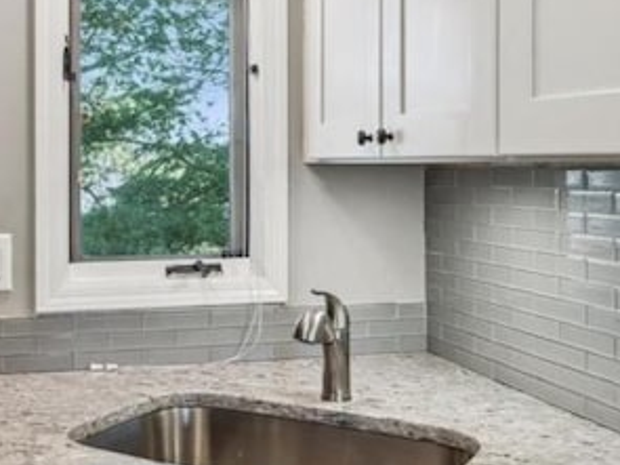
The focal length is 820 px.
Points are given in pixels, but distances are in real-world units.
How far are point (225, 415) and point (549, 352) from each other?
2.15 ft

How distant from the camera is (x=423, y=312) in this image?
6.99 ft

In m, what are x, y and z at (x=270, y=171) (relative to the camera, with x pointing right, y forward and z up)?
(-0.10, 1.96, 0.15)

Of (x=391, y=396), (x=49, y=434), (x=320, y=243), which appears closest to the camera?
(x=49, y=434)

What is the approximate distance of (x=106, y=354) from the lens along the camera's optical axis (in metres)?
1.85

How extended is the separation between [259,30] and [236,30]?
65mm

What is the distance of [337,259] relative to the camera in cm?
205

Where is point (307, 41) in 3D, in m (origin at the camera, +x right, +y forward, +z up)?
(-0.01, 1.93, 0.46)

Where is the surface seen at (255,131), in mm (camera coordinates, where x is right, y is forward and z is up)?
(-133, 1958, 245)

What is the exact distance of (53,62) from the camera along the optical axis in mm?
1756

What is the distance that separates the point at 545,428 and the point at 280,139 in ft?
2.83

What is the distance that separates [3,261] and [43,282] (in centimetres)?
10

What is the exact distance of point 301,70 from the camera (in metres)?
1.97

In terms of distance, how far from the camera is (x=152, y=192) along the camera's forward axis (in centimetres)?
192

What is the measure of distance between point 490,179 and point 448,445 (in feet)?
2.01

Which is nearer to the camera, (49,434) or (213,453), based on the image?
(49,434)

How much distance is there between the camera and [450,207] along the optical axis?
78.9 inches

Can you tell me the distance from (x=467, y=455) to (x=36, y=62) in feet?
3.88

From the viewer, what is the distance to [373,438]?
1.60m

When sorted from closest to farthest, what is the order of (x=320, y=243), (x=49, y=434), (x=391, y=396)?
(x=49, y=434) → (x=391, y=396) → (x=320, y=243)

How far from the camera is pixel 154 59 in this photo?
1.89m

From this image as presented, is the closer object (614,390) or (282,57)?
(614,390)
